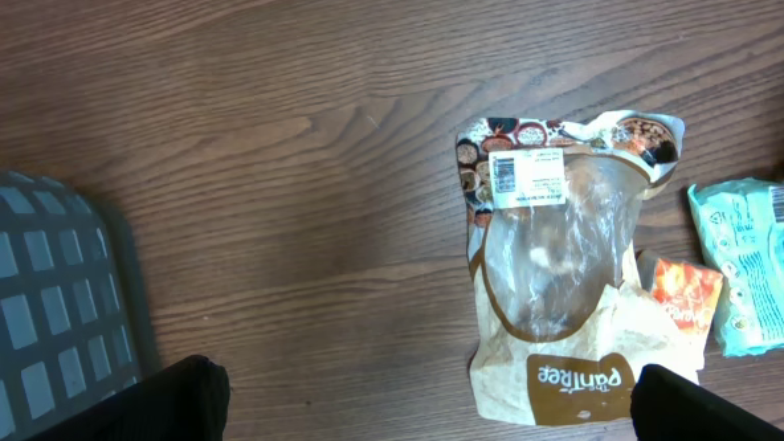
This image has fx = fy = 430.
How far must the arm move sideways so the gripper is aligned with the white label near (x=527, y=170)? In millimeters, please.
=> Right by 68 mm.
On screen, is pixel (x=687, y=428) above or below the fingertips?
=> Below.
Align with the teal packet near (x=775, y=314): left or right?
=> Right.
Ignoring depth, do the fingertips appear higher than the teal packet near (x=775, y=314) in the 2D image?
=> No.
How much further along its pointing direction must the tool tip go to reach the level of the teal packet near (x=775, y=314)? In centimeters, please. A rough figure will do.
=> 16 cm.
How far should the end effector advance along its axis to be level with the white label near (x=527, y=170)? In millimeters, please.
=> 204 mm.
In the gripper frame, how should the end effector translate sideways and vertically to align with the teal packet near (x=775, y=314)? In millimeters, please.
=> Right by 239 mm and down by 107 mm.
